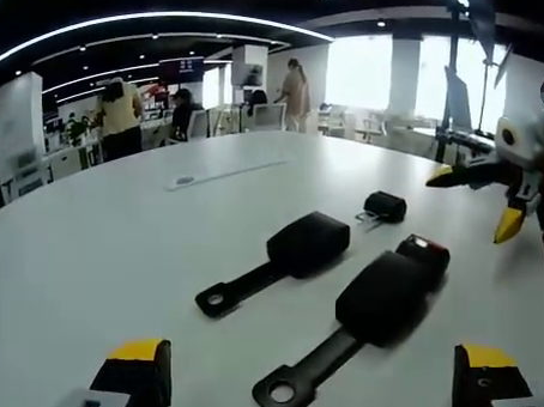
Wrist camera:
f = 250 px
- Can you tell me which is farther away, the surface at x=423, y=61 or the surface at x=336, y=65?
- The surface at x=336, y=65.
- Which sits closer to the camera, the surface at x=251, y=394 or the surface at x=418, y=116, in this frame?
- The surface at x=251, y=394.
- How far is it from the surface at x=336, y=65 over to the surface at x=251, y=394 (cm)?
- About 507 centimetres.
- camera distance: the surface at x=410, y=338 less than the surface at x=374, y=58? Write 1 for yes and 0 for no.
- 1
